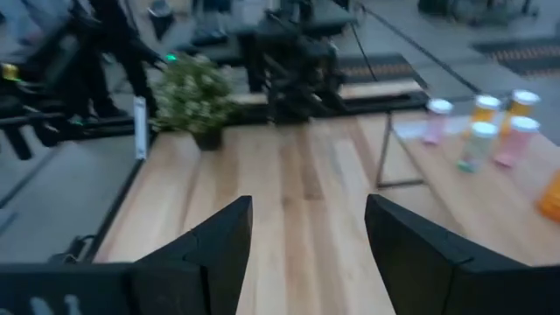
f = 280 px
Would it be wrong to say the gripper is to the left of the small white cap at [440, 106] in the wrist camera image?
[A] no
[B] yes
[A]
Would a gripper entering from the right border of the photo reach the pink bottle at [514, 143] sooner than one entering from the left border?
[A] yes
[B] no
[A]
